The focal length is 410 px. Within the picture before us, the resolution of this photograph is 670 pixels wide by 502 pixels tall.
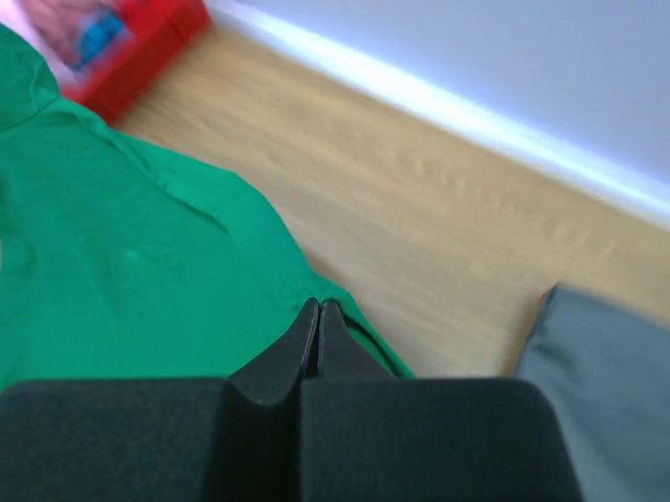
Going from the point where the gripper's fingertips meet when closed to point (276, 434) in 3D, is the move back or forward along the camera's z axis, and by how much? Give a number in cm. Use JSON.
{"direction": "back", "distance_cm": 9.9}

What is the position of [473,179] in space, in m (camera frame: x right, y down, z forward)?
(0.148, -0.081, 0.447)

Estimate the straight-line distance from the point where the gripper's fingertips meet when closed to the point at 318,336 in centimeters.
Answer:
4.0

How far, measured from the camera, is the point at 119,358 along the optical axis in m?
0.271

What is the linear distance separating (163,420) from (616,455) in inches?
14.37

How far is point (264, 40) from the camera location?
578mm

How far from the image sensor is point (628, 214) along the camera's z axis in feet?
1.331

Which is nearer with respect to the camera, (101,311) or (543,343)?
(101,311)

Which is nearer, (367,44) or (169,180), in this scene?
(169,180)

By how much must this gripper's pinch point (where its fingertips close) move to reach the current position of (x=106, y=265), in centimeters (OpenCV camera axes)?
(-16.2, -1.1, 14.7)

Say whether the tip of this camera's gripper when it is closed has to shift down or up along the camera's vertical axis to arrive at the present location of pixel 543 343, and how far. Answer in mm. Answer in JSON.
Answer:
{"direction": "down", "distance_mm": 52}

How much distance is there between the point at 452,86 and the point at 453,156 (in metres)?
0.084

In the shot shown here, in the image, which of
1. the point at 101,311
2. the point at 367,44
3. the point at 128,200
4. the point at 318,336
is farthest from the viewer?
the point at 367,44

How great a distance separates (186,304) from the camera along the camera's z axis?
279 mm

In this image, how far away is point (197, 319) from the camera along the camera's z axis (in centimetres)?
27.4

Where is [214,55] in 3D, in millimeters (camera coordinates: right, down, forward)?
(-177, -282, 583)

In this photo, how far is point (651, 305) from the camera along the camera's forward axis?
373mm

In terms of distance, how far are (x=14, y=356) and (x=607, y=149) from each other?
1.774 ft

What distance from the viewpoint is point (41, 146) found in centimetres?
33.4

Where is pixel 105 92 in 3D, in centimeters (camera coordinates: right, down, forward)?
(-29.5, -20.4, 51.5)

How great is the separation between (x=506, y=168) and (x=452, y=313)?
0.565 feet

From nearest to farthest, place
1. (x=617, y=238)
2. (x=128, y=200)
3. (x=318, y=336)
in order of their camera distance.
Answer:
1. (x=318, y=336)
2. (x=128, y=200)
3. (x=617, y=238)

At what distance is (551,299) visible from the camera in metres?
0.339

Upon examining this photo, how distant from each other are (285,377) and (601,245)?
419 millimetres

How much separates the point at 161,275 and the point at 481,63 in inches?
14.41

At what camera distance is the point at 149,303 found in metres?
0.283

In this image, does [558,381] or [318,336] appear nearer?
[318,336]
